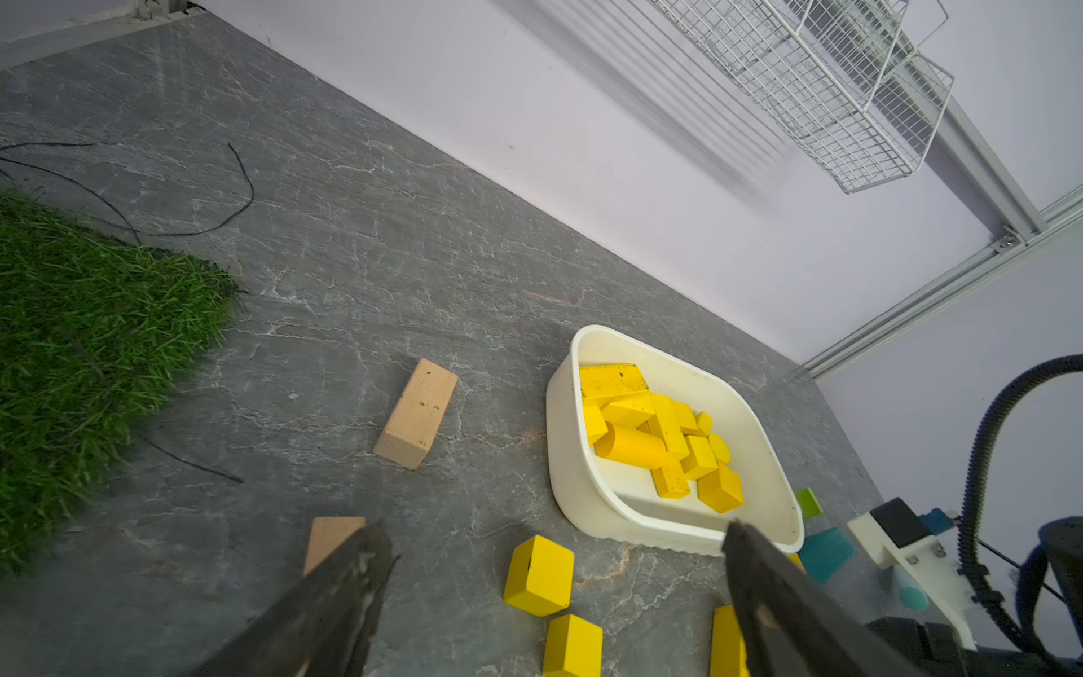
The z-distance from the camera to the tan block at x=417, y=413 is 9.5 inches.
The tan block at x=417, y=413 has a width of 1.2 inches.
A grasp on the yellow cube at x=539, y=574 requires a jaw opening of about 1.5 inches.
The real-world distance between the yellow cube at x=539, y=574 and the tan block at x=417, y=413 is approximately 4.6 inches.
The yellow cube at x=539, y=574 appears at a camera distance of 8.8 inches.
